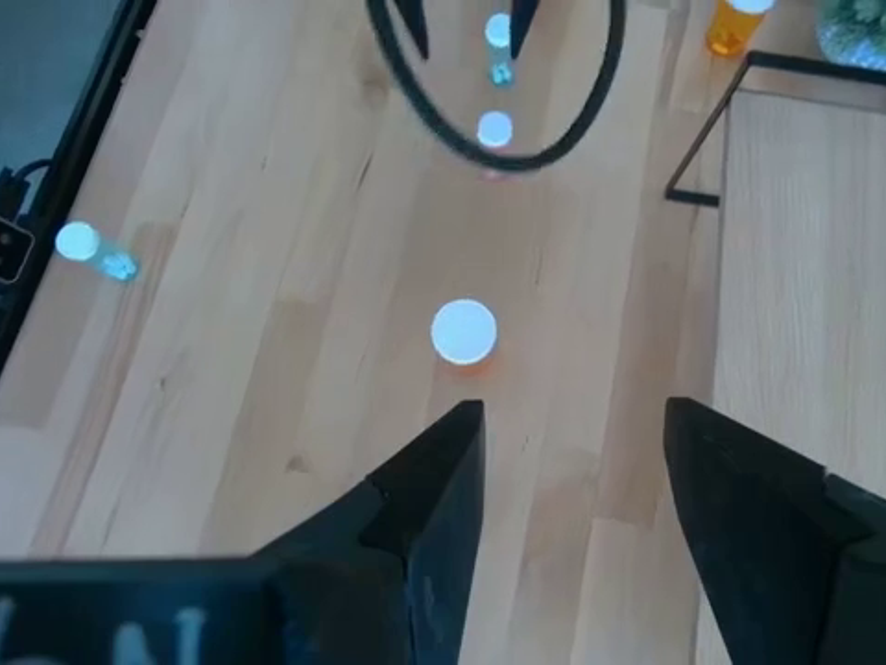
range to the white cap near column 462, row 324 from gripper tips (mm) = 317
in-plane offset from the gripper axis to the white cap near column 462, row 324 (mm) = left: 53 / down: 87
